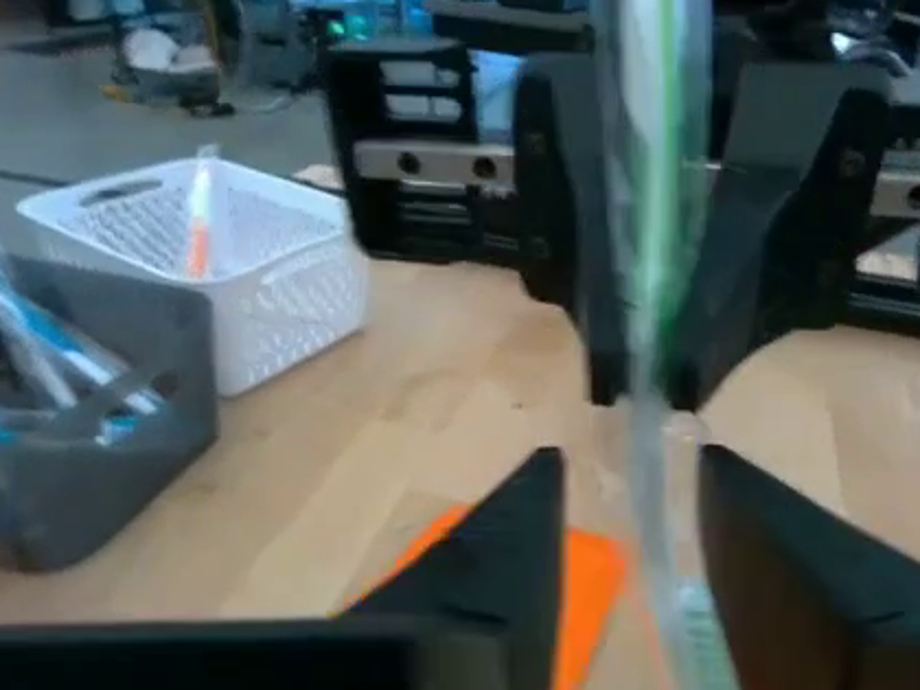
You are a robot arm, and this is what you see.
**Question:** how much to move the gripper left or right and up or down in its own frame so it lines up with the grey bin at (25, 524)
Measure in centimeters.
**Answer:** left: 23.8; down: 11.7

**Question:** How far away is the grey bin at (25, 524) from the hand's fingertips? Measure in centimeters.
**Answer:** 30.8

